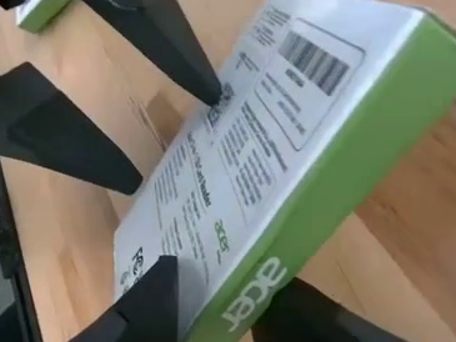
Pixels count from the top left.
- claw alignment to the box at (349, 69): right by 0.7 inches / up by 2.1 inches
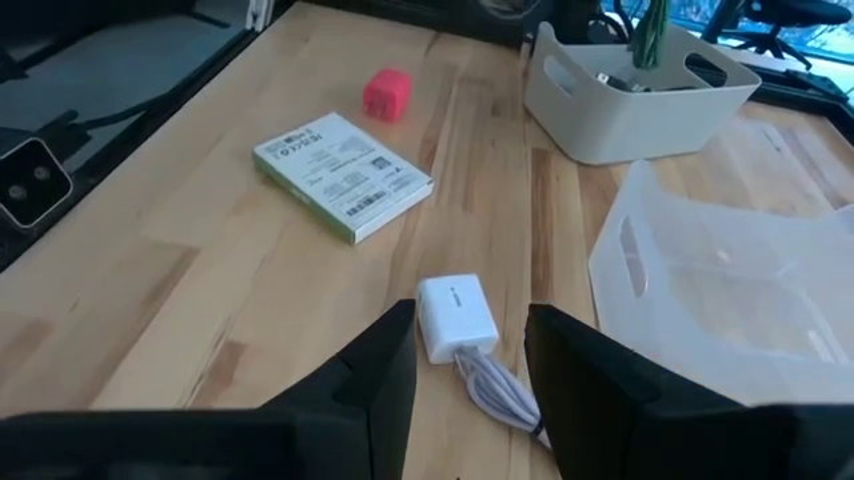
- claw alignment to the pink cube at (387, 95): left by 2.2 inches / up by 1.7 inches
